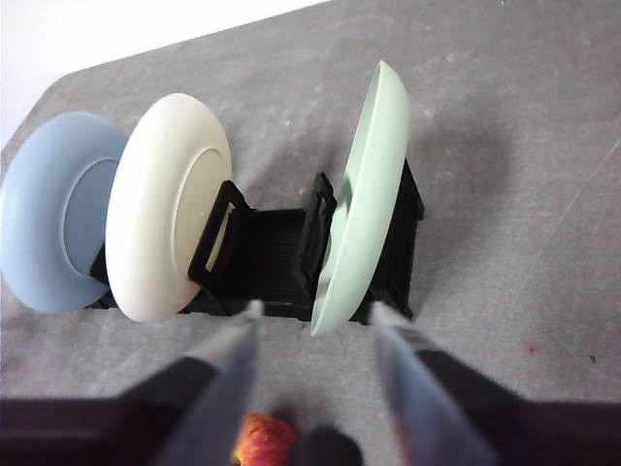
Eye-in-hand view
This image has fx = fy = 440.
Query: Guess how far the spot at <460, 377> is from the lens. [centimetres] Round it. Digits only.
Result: 9
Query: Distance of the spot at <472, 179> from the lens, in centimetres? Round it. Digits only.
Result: 40
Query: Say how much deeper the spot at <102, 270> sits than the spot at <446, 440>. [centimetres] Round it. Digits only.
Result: 35
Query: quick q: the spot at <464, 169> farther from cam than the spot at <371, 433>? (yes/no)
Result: yes
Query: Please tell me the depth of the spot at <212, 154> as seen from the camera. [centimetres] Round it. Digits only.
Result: 38
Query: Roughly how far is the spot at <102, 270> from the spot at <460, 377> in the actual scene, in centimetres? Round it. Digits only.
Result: 42
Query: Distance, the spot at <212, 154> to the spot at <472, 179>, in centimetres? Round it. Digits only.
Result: 24
